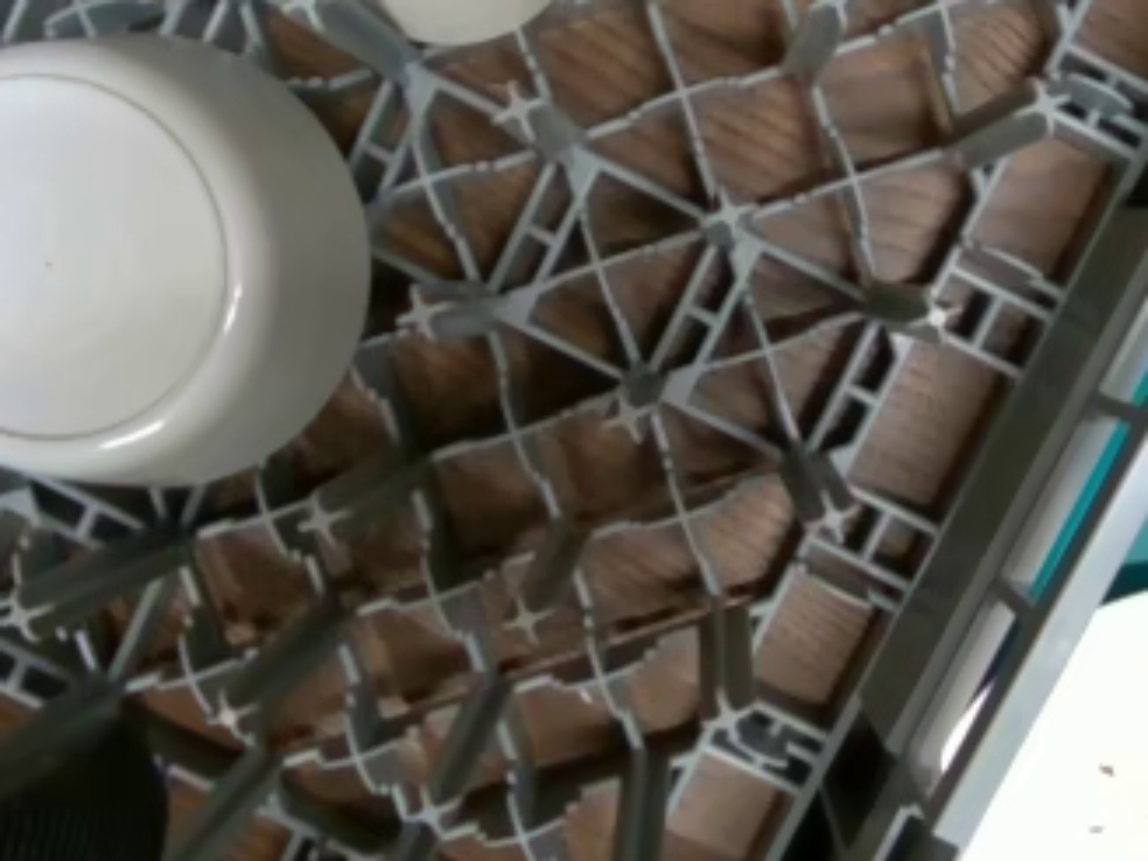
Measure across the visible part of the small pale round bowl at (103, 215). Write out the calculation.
True size ~ 10.0 cm
Edges: (106, 40), (106, 481)
Size in pixels = 481 - 40 = 441 px
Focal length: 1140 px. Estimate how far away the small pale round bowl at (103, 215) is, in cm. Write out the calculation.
Distance from the camera = focal length * true size / size in pixels = 1140 * 10.0 / 441 = 25.9 cm
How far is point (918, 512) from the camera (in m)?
0.344
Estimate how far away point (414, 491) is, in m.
0.340
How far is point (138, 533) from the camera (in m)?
0.330
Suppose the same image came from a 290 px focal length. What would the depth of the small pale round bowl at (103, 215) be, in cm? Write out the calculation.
Distance from the camera = focal length * true size / size in pixels = 290 * 10.0 / 441 = 6.6 cm
